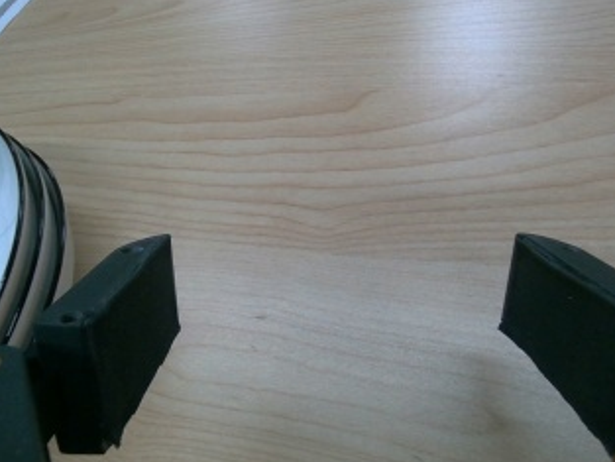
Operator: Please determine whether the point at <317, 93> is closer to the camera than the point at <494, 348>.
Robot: No.
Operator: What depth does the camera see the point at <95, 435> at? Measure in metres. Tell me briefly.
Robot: The estimated depth of the point at <95, 435> from the camera is 0.066 metres.
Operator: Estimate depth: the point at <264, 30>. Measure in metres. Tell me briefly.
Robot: From where the picture was taken, the point at <264, 30> is about 0.238 metres away.
